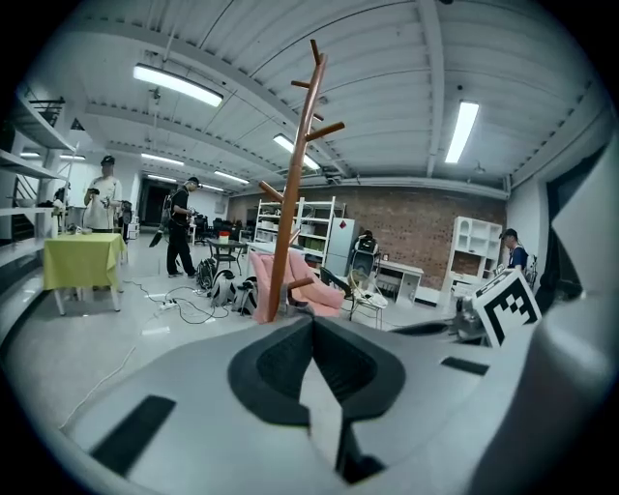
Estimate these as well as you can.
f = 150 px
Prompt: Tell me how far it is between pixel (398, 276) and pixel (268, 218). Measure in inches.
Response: 156.6 in

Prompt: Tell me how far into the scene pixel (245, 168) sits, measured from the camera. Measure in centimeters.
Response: 381.9 cm

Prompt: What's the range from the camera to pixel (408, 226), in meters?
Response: 2.721 m

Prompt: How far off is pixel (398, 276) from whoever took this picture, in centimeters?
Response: 272.4 cm

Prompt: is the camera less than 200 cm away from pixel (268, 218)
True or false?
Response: false

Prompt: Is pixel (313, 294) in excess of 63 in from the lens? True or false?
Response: false

